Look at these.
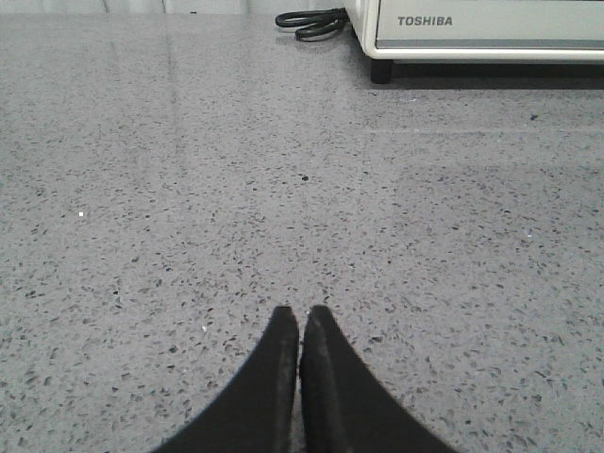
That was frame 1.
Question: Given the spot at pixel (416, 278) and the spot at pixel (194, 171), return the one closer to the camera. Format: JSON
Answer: {"answer": "spot at pixel (416, 278)"}

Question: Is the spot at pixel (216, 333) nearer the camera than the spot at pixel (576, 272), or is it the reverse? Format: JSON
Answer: {"answer": "spot at pixel (216, 333)"}

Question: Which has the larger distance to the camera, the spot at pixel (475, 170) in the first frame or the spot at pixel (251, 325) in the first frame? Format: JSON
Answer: {"answer": "spot at pixel (475, 170) in the first frame"}

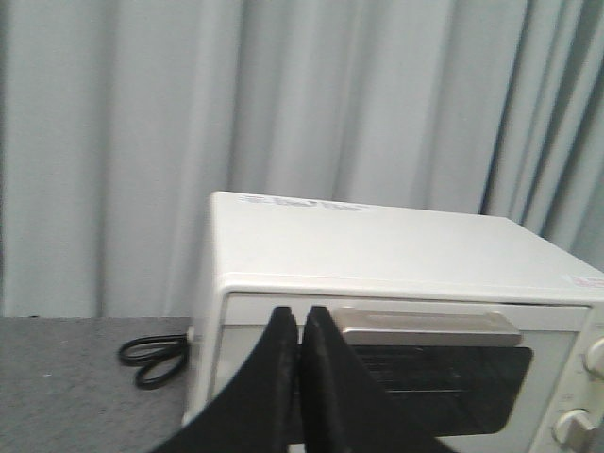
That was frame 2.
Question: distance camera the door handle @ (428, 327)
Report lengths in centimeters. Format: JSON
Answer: {"answer_cm": 32.1}

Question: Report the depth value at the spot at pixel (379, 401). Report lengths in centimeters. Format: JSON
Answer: {"answer_cm": 7.3}

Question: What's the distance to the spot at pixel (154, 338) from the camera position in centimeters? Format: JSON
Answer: {"answer_cm": 54.0}

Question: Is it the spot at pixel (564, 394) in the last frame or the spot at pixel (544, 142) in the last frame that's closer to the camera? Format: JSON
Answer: {"answer": "spot at pixel (564, 394) in the last frame"}

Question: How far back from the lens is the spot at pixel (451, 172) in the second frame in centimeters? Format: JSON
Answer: {"answer_cm": 66.3}

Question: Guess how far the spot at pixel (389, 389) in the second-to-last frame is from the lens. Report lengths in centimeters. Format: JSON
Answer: {"answer_cm": 15.4}

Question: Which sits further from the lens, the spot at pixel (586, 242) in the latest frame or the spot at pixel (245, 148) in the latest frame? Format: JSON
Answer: {"answer": "spot at pixel (586, 242) in the latest frame"}

